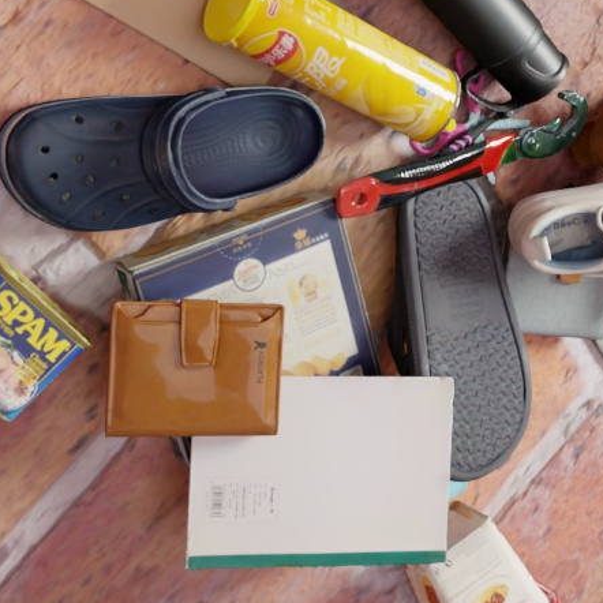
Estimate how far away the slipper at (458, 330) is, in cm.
110.2
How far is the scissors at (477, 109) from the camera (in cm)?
112.1
